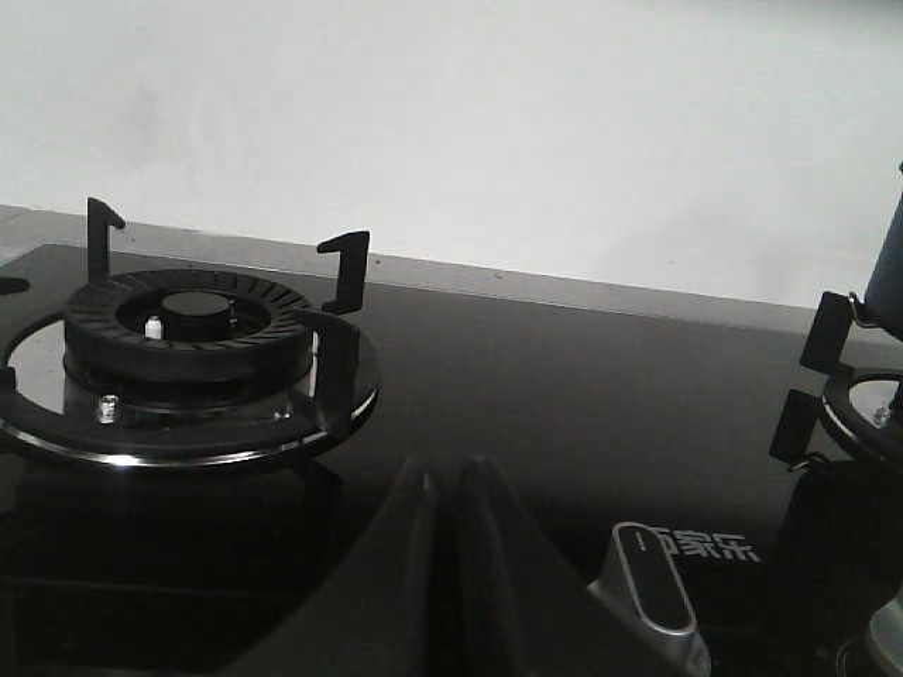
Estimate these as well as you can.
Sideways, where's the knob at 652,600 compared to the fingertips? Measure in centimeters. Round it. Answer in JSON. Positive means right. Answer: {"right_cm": 5}
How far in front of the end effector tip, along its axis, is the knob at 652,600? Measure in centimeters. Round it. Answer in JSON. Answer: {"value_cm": 4}
